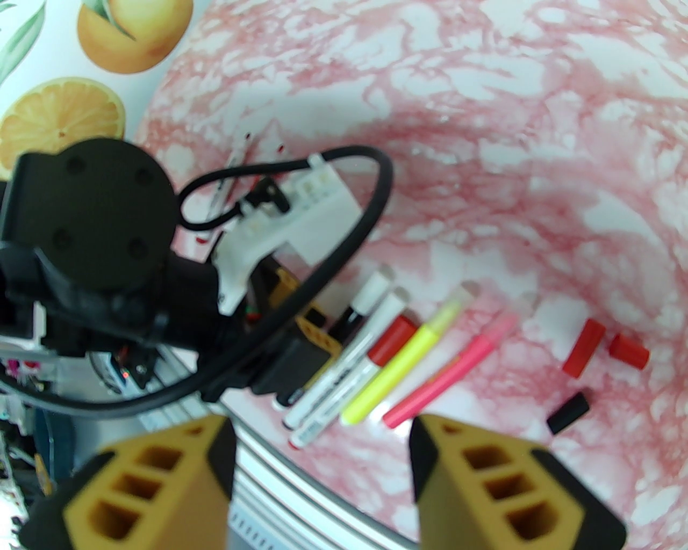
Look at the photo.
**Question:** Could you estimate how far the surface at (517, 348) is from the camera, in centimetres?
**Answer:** 20.6cm

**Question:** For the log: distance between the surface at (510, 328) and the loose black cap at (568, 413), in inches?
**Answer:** 2.9in

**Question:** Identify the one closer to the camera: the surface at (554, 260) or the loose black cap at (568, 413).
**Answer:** the loose black cap at (568, 413)

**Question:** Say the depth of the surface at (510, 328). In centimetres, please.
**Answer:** 20.2cm

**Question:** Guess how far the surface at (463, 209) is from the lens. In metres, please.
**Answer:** 0.243m

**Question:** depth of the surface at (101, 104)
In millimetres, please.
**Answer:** 555mm

